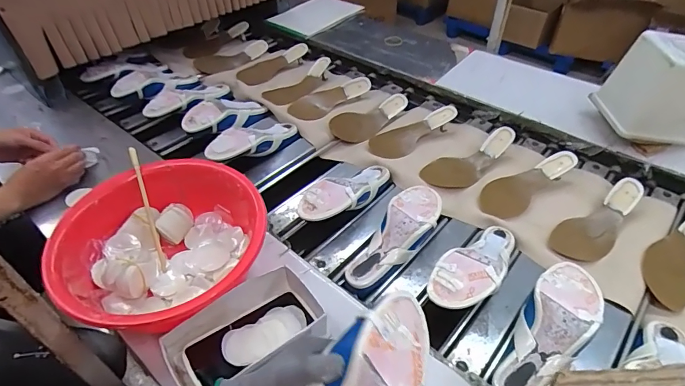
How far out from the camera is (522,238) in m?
0.718

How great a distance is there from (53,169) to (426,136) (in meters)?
0.768

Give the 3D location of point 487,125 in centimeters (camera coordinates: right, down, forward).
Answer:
(35.7, -16.5, 99.4)

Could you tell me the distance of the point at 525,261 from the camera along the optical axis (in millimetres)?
698

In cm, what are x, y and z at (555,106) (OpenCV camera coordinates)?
(52.8, -21.5, 100.4)

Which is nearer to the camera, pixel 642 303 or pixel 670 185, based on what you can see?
pixel 642 303

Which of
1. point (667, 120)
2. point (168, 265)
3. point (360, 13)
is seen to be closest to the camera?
point (168, 265)

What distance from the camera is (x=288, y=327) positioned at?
0.540 m

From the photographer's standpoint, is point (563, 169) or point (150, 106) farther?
point (150, 106)

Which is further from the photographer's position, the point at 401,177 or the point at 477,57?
the point at 477,57

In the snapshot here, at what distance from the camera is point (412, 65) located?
121.2 centimetres

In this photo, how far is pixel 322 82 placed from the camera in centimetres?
117.5

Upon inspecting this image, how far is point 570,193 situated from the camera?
2.638ft

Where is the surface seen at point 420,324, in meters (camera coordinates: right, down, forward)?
(0.078, 0.132, 0.407)

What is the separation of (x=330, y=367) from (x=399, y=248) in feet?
1.072

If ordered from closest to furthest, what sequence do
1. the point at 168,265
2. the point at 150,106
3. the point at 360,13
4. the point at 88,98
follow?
the point at 168,265 → the point at 150,106 → the point at 88,98 → the point at 360,13

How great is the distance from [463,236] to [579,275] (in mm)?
198

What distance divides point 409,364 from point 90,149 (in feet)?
2.581

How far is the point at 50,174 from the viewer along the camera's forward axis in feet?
2.476

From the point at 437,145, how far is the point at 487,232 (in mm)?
268

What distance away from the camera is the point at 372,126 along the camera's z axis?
1.011 m

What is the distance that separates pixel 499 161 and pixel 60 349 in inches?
32.71

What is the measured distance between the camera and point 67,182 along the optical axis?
767 mm
